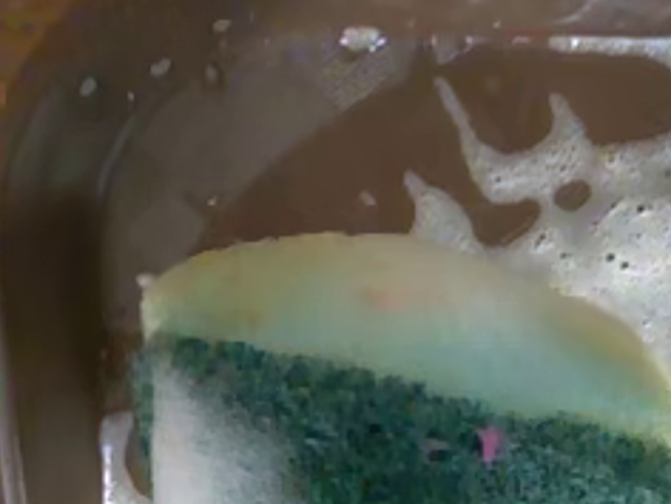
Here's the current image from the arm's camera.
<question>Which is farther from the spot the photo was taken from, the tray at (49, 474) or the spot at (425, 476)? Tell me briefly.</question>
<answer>The more distant is the tray at (49, 474).</answer>
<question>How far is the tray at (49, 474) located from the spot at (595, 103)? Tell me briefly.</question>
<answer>Approximately 10.7 cm.</answer>
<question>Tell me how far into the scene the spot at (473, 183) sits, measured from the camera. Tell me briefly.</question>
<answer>Maybe 14.6 cm.</answer>
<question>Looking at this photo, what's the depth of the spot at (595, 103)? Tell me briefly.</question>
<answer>14.2 cm.</answer>
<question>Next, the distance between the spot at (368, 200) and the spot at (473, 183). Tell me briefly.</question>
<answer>Approximately 1.7 cm.</answer>
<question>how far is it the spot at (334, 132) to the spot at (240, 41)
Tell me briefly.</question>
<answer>1.9 cm or so.</answer>
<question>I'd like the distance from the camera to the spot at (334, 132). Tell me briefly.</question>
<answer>Around 14.5 cm.</answer>
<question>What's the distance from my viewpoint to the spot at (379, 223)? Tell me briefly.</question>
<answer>14.8 cm or so.</answer>
